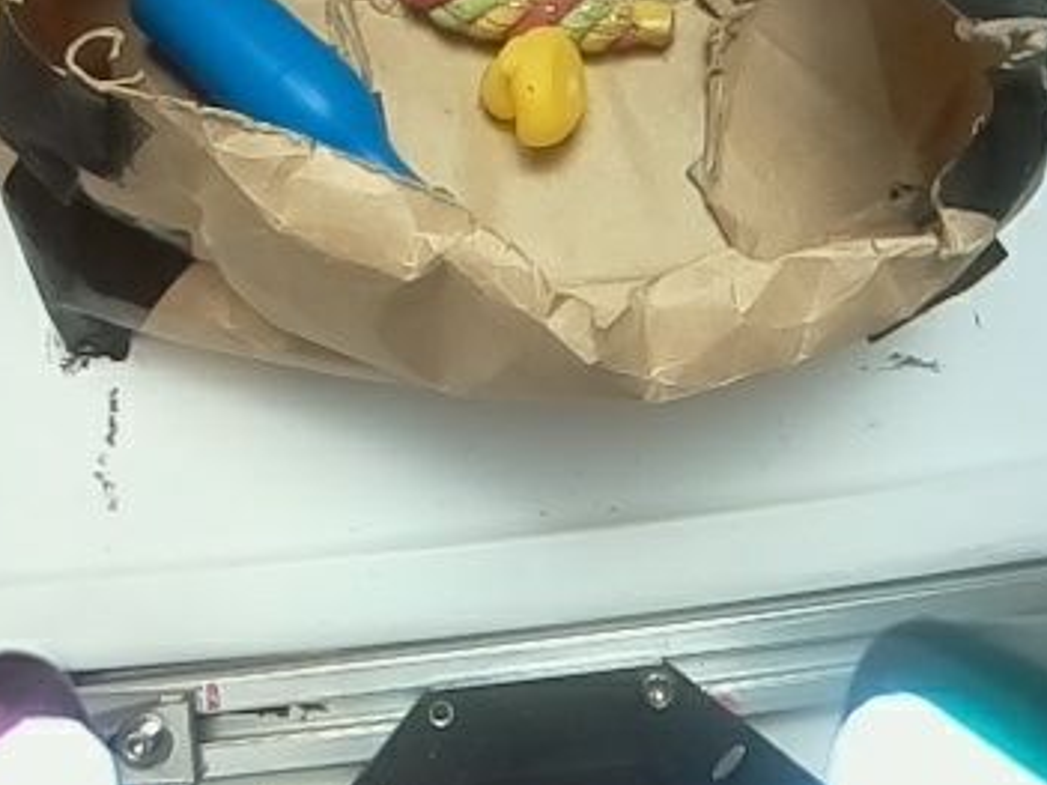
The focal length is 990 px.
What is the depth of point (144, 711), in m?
0.30
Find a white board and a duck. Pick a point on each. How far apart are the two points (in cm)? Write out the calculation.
White board: at (523, 473), depth ≈ 30.2 cm
Duck: at (535, 88), depth ≈ 28.4 cm
Difference across the image ≈ 11.3 cm
Depth difference = 30.2 - 28.4 = 1.8 cm
Total distance = √(difference across the image² + depth difference²) = √(11.3² + 1.8²) = 11.4 cm
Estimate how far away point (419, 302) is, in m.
0.20
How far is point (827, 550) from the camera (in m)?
0.30
